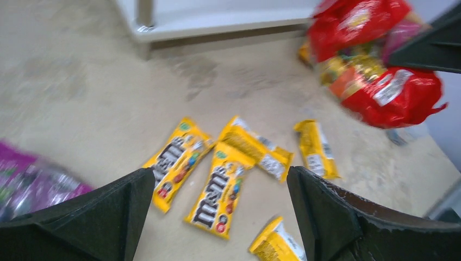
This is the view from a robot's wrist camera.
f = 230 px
Horizontal move in the image needed to bring the purple bag at [39, 185] to the purple pouch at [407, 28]: right.
The way the purple pouch must go, vertically in the frame, to land at the purple bag at [39, 185] is down.
